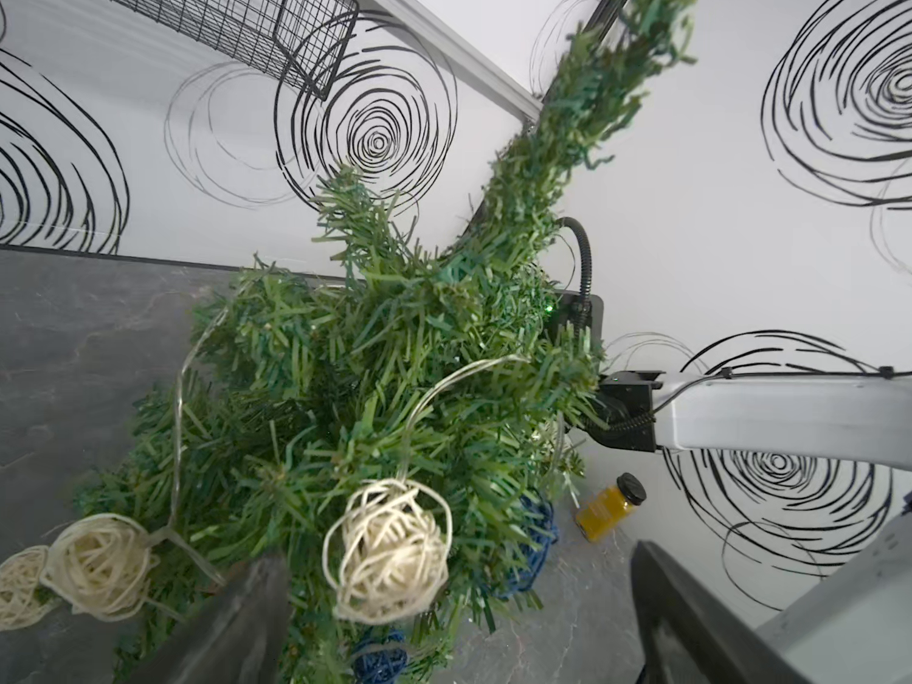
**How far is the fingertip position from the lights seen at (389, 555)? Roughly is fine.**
2 cm

